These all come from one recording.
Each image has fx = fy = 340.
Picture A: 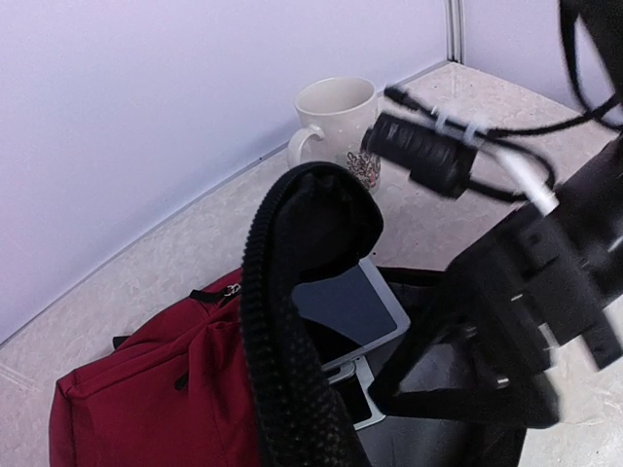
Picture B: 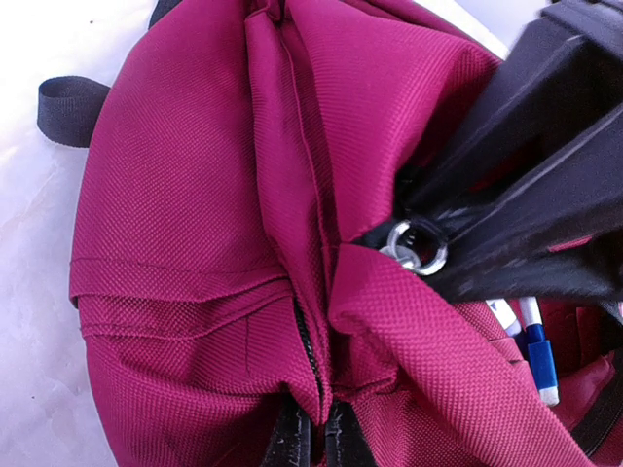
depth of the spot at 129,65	11 cm.
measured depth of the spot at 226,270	10 cm.
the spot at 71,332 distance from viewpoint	12 cm.
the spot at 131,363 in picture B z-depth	8 cm.
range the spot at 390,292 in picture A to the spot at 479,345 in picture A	18 cm.
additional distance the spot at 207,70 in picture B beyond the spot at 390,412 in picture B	3 cm.
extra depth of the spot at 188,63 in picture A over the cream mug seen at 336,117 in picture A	9 cm.
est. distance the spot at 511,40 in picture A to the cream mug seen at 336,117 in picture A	53 cm.
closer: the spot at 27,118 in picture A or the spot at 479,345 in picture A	The spot at 479,345 in picture A.
